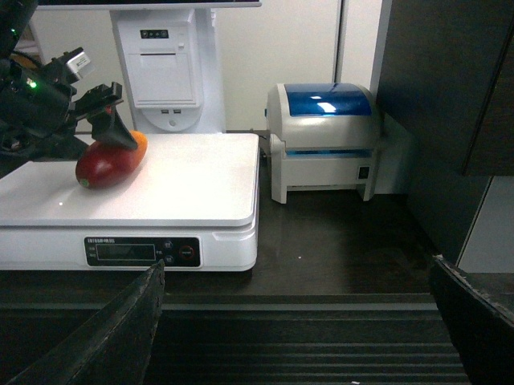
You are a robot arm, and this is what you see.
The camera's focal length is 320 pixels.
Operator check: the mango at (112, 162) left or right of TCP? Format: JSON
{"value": "left"}
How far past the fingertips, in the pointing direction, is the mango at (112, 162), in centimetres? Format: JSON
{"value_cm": 27.9}
